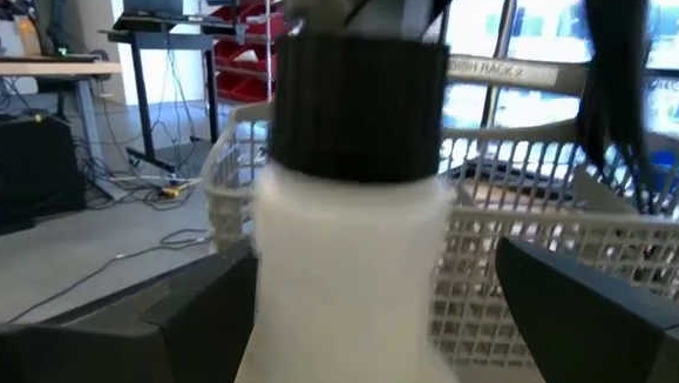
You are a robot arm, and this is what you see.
Q: point 194,269 vs point 513,132, which is further away
A: It would be point 513,132.
Q: Tell me the distance from the viewpoint to point 259,44. Report lengths in mm.
A: It's about 3439 mm away.
Q: How far away does the grey bar at pixel 516,71 sit from the point where this was shot, in mm?
A: About 251 mm from the camera.
Q: Please identify which of point 653,276 and point 134,167 is nearest the camera.
A: It looks like point 653,276 is nearer.
Q: Check if point 20,222 is closer to camera than point 163,316. (Y/N)
A: N
Q: How far is the grey bar at pixel 516,71 to point 259,44, in mm?
A: About 3527 mm.
